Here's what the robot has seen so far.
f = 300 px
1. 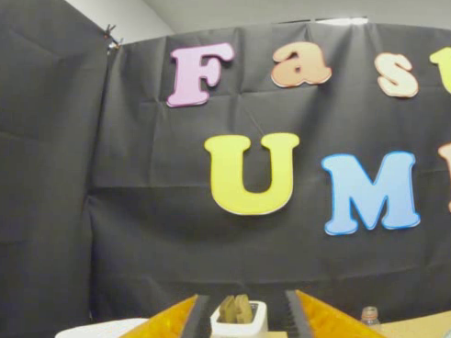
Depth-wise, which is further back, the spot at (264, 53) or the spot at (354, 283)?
The spot at (264, 53).

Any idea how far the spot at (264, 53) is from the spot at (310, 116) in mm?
About 396mm.

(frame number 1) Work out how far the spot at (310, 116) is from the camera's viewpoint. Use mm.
About 1068mm.

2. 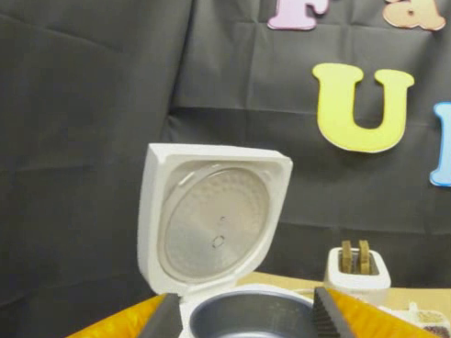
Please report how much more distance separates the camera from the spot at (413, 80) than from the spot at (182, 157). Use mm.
About 475mm.

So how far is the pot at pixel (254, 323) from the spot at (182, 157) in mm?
About 382mm.

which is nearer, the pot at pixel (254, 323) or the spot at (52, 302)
The pot at pixel (254, 323).

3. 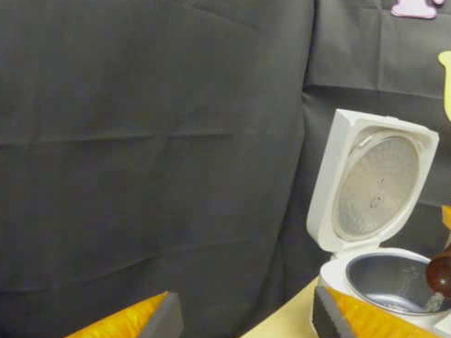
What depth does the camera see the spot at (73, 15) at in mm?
About 489mm.

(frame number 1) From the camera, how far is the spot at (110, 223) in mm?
About 1105mm.

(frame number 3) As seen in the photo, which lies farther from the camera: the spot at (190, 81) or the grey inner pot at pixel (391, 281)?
The spot at (190, 81).

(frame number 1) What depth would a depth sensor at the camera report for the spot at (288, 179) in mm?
About 1024mm.

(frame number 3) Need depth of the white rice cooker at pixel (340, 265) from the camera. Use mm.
About 435mm.

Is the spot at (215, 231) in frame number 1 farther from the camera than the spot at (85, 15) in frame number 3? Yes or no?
Yes.

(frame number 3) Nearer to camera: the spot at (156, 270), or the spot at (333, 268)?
The spot at (333, 268).

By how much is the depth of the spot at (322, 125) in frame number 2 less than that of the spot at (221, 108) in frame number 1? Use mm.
250mm.

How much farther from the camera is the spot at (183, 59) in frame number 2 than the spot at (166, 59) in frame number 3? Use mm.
401mm.

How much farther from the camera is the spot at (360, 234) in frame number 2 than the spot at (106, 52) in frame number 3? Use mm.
299mm.

